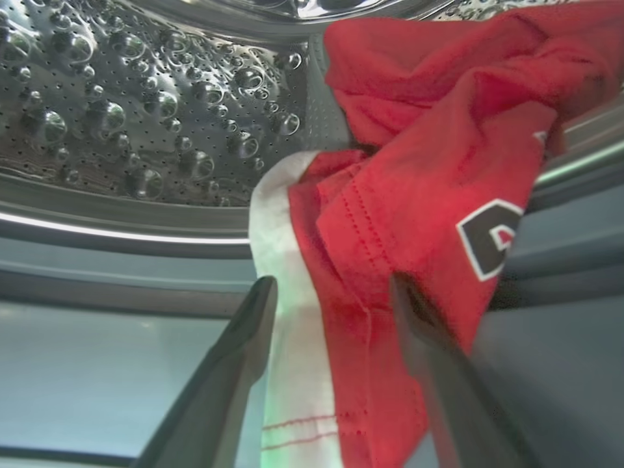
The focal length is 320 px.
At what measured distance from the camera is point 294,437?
0.087 meters

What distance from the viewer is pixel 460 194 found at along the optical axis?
8.5 cm

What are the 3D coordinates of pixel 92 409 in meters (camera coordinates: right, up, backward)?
(-0.072, -0.057, -0.101)

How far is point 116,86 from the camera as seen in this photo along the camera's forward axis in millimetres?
253

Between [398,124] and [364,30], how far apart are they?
55mm

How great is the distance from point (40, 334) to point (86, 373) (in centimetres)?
2.2

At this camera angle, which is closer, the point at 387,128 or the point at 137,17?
the point at 387,128

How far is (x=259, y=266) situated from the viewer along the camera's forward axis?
11.6 centimetres

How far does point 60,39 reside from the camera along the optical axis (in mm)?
243

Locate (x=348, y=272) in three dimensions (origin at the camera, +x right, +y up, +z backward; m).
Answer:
(0.012, -0.013, -0.104)

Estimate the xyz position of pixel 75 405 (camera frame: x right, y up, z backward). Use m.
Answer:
(-0.077, -0.056, -0.101)

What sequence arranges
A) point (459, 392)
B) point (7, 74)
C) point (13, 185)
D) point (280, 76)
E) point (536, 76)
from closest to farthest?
1. point (459, 392)
2. point (536, 76)
3. point (13, 185)
4. point (7, 74)
5. point (280, 76)

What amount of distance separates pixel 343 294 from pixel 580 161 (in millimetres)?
73

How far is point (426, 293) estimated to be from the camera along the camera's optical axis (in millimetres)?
90

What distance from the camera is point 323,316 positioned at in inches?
3.98

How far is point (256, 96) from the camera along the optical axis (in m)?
0.277

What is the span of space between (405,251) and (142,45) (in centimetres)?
29.5

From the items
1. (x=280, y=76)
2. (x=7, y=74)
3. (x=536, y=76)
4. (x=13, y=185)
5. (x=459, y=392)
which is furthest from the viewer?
(x=280, y=76)

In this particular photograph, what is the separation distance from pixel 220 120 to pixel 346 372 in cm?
23.4

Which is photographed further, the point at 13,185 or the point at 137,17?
the point at 137,17

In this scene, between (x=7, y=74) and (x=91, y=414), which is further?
(x=7, y=74)

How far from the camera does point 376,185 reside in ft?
0.337

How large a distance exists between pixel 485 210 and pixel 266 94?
0.243 m
